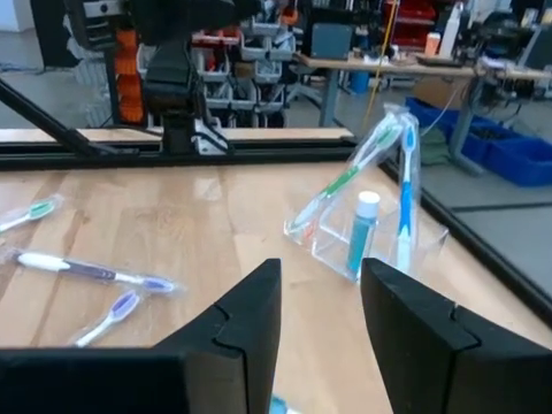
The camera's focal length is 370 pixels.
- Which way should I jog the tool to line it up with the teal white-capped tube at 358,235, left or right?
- Right
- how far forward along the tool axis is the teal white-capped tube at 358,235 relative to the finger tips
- 271 millimetres
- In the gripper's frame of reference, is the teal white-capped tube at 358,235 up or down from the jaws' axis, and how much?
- Down by 112 millimetres
